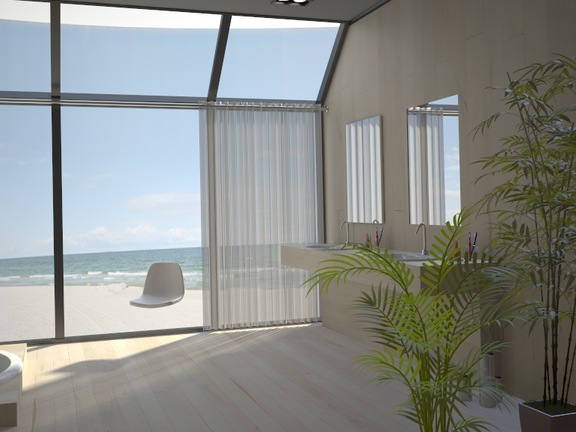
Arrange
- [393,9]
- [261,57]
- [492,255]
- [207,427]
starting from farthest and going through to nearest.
[261,57], [393,9], [207,427], [492,255]

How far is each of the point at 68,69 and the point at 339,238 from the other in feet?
37.4

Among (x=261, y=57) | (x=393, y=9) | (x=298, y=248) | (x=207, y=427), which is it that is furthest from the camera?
(x=261, y=57)

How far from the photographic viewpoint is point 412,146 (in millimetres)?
4923

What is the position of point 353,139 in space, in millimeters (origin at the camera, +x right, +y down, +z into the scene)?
(573, -669, 5777)

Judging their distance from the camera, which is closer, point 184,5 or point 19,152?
point 184,5

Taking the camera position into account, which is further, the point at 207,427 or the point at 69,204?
the point at 69,204

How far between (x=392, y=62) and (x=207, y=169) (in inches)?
74.8

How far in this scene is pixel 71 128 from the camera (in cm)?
1540

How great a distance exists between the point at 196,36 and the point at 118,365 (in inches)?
495

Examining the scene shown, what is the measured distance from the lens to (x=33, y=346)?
552cm

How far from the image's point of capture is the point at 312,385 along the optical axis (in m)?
4.23

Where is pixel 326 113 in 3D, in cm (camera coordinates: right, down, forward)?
(37, -99, 636)

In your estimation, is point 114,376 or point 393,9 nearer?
point 114,376

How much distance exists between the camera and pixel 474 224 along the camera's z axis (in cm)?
424

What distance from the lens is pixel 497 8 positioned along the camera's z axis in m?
3.96

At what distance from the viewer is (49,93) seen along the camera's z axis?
5.61m

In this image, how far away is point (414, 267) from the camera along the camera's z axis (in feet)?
12.8

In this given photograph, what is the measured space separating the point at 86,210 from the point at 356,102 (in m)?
11.2

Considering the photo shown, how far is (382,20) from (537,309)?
3.18 metres

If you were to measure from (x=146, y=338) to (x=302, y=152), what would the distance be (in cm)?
224

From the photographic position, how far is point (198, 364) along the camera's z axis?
4818mm

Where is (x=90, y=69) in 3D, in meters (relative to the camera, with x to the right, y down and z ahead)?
(-4.71, -3.51, 15.54)
